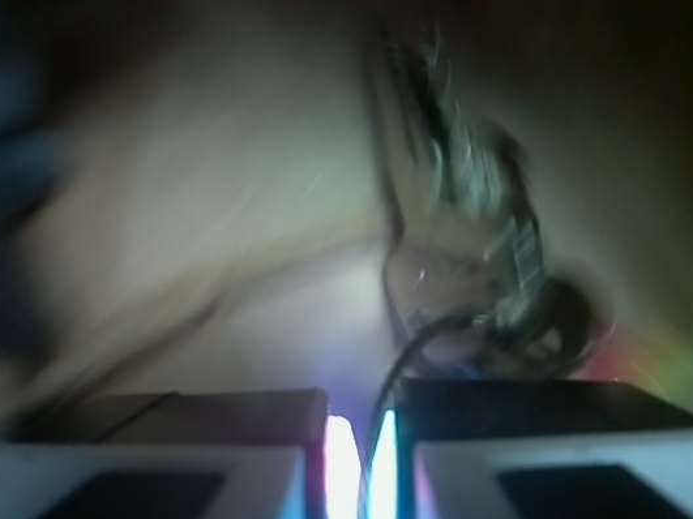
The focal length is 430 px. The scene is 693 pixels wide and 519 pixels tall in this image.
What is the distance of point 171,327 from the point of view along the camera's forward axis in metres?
0.081

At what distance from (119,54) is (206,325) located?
0.060 metres

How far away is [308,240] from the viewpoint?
0.089 metres

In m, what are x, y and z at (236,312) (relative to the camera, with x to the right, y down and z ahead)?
(-0.022, 0.010, 0.084)

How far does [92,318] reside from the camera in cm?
7.9

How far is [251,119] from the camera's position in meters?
0.091

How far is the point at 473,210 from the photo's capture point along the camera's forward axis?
0.094 meters

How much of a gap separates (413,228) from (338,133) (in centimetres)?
2.6

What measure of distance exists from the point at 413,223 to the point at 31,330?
7.8 centimetres

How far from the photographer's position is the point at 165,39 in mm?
90

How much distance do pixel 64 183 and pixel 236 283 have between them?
0.039m

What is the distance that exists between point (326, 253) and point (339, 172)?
0.059 feet

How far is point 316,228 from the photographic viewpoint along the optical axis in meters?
0.090

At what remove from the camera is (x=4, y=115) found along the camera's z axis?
0.081m

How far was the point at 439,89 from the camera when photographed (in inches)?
3.71

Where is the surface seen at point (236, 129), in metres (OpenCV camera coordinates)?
(-0.023, -0.027, 0.090)

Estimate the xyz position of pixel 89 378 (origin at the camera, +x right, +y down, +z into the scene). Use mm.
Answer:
(-47, 22, 77)
